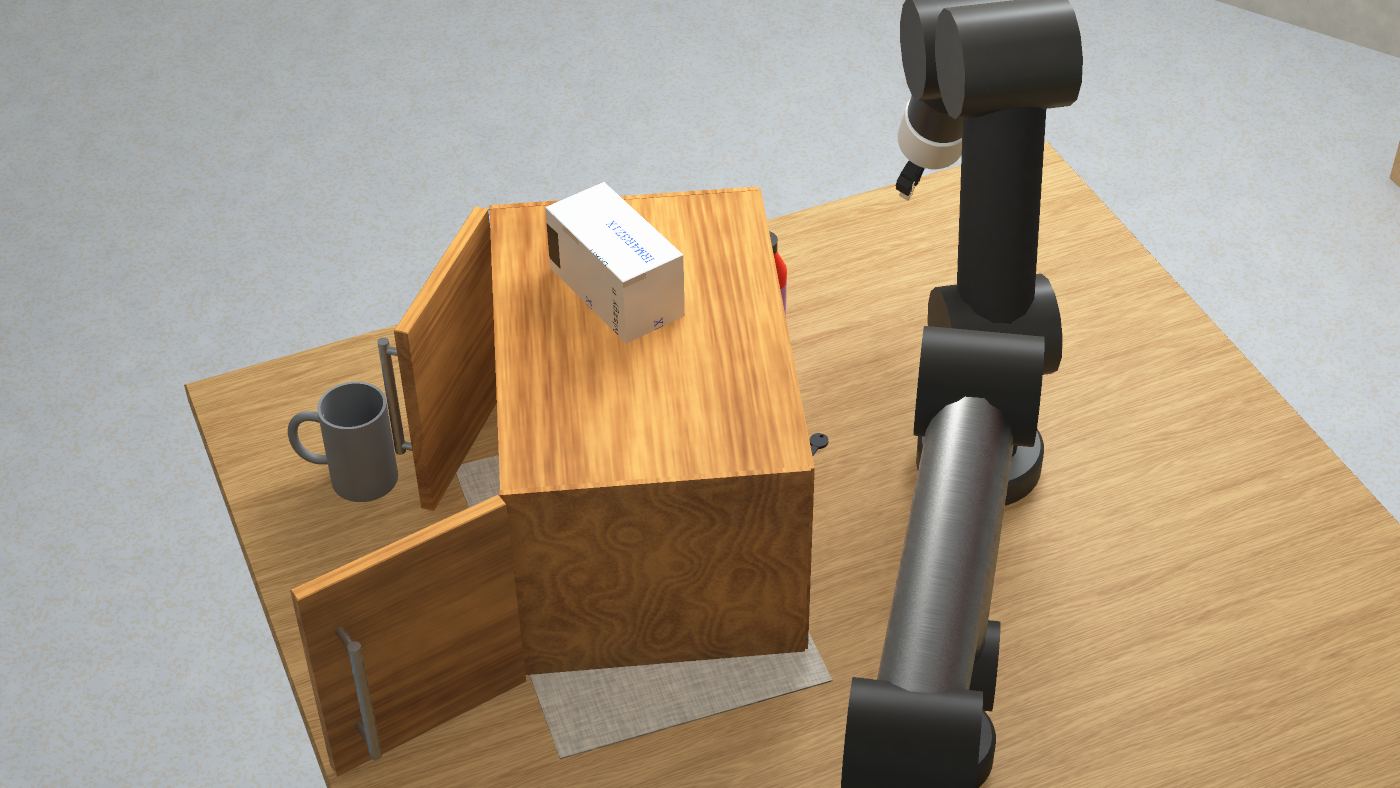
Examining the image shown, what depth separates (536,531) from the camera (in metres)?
1.77

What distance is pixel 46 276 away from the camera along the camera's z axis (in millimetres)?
3594

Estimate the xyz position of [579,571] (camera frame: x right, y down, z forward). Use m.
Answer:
(-0.106, 0.156, 1.807)

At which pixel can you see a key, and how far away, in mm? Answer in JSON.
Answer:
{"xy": [818, 442], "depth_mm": 2110}

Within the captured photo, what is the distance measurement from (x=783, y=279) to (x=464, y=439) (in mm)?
374

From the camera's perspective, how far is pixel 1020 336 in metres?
1.42

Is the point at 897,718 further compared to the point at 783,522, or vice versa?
the point at 783,522

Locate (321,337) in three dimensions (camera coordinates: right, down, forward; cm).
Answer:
(-63.8, -9.5, 347.0)

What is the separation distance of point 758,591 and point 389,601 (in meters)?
0.34

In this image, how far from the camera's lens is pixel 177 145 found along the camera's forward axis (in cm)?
386.5

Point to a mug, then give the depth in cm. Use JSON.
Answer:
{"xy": [352, 441], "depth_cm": 200.3}

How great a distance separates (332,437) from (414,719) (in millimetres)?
322

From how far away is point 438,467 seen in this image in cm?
203.1

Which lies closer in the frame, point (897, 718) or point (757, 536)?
point (897, 718)

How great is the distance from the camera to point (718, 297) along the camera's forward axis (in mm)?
1911

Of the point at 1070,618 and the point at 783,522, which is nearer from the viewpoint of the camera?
the point at 783,522

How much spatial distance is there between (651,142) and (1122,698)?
7.118 ft

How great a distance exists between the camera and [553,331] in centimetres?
188.0

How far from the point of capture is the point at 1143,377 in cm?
217.9
